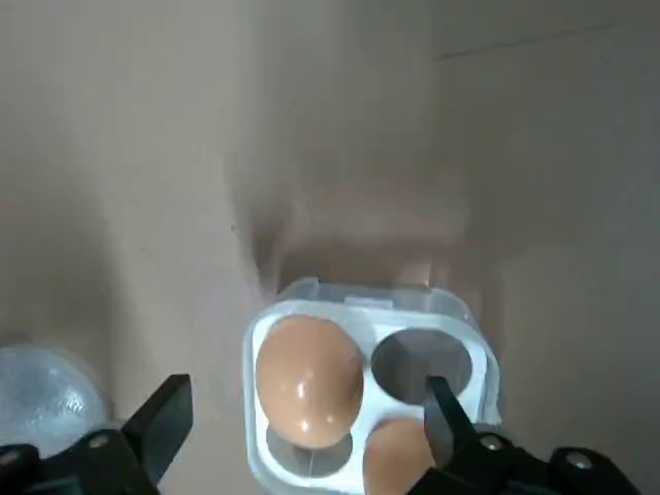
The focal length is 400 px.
> What is the two-direction offset between the gripper axis and the egg holder at pixel x=360, y=304 in mm?
20mm to the right / 28mm up
> Along the line the hand is pointing, how far ahead of the fingertips does the egg holder at pixel x=360, y=304 lie in mm?
12mm
